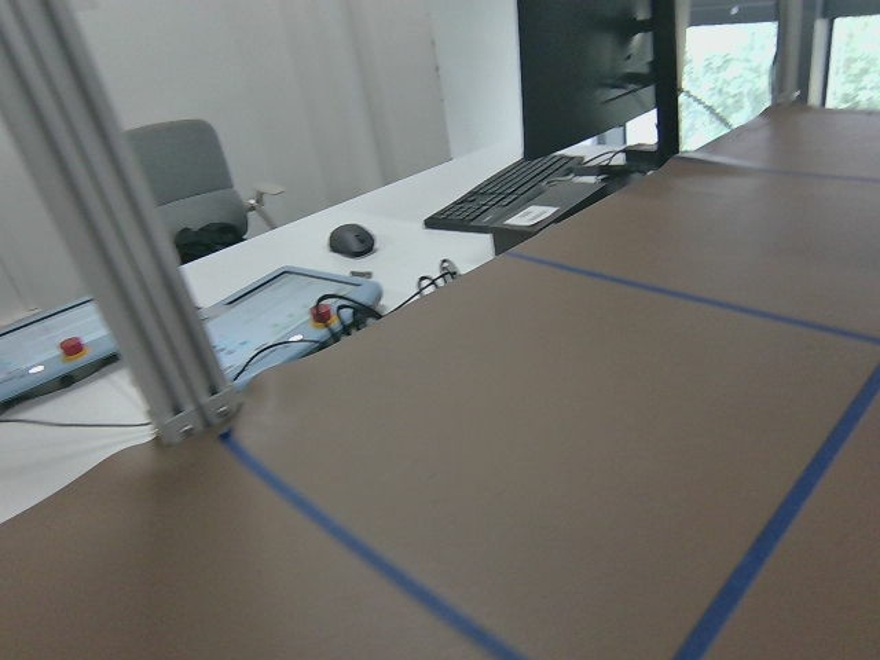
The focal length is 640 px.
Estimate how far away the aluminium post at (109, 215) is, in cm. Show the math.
Real size ≈ 6.2 cm
Edges: (61, 237), (151, 197)
Apparent size = √((151 - 61)² + (237 - 197)²) = 98 px
Depth = focal length · real size / apparent size = 640 · 6.2 / 98 = 40.5 cm
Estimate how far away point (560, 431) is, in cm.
41.8
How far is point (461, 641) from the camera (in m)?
0.30
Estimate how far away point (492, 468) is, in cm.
40.0
